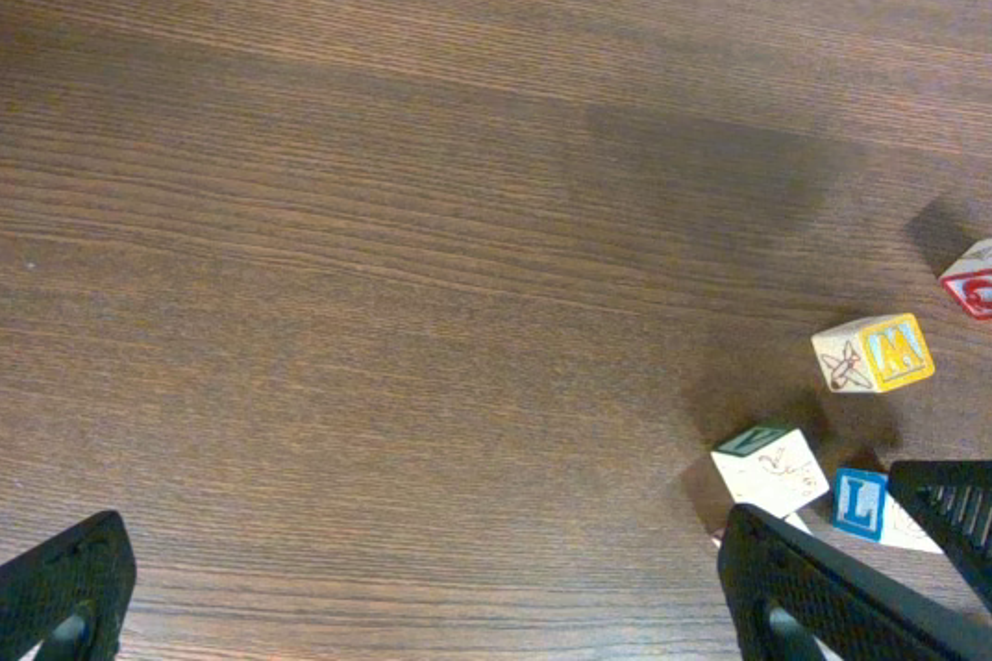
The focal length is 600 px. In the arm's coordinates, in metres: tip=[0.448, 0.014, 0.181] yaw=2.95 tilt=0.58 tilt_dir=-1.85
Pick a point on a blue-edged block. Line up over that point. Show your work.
Blue-edged block: pixel (859, 486)
Going straight down, the gripper lands at: (406, 449)
Error right in the picture ≈ 0.210 m
Error up in the picture ≈ -0.015 m
Picture right, in the arm's axes = (cos(yaw), sin(yaw)) = (cos(2.95), sin(2.95)) = (-0.982, 0.190)
Picture up, in the arm's axes = (-sin(yaw), cos(yaw)) = (-0.190, -0.982)
Move = error right × picture right + error up × picture up = 0.210 × (-0.982, 0.190) + (-0.015) × (-0.190, -0.982) = (-0.203, 0.055) m
Target = tip + move = (0.448, 0.014) + (-0.203, 0.055) = (0.245, 0.069) m
Length of the move = √((-0.203)² + 0.055²) = 0.210 m
Already lined up (within 0.02 m)? 0.210 ≥ 0.02, so no
